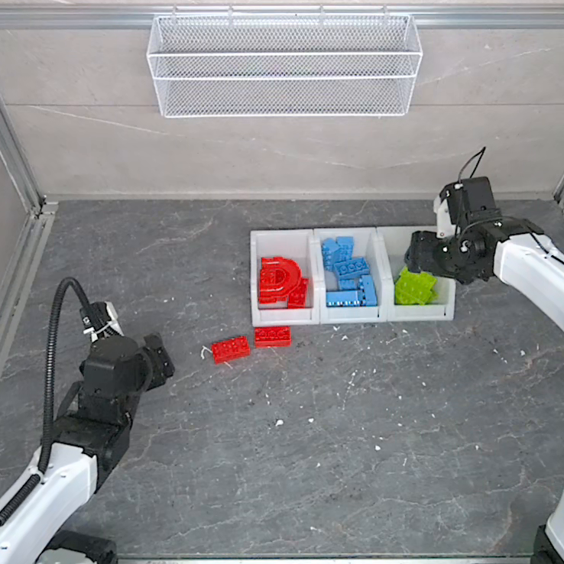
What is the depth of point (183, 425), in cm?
90.8
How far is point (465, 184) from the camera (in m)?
0.777
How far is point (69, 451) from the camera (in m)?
0.592
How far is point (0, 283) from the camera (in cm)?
115.5
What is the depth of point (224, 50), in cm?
93.9
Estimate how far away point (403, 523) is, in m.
0.814
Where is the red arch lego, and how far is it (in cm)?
(281, 280), 103.5 cm
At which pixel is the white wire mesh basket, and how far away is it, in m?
(241, 58), 0.925 m
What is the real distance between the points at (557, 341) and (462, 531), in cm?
39.6
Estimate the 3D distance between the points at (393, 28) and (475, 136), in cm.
32.9
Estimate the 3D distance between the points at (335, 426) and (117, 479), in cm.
35.2
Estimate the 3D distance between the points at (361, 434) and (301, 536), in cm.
18.0
